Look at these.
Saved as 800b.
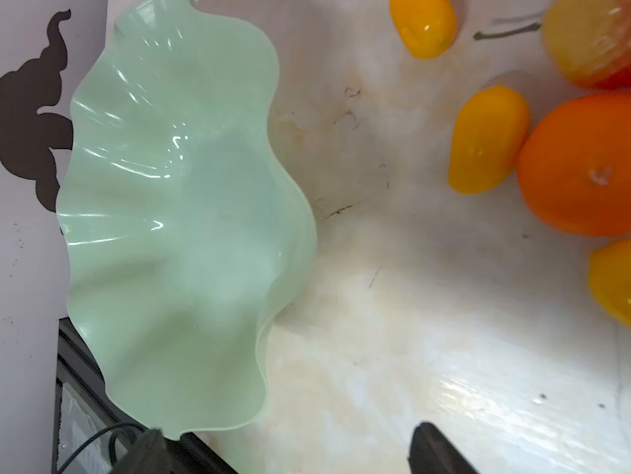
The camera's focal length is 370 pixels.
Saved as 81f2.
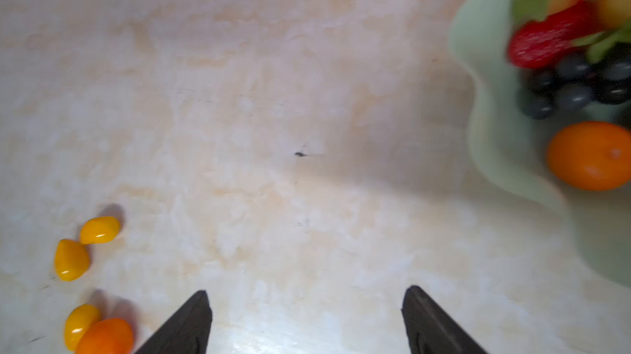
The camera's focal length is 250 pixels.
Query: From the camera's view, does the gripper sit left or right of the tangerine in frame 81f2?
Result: Left.
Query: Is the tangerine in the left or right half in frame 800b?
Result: Right.
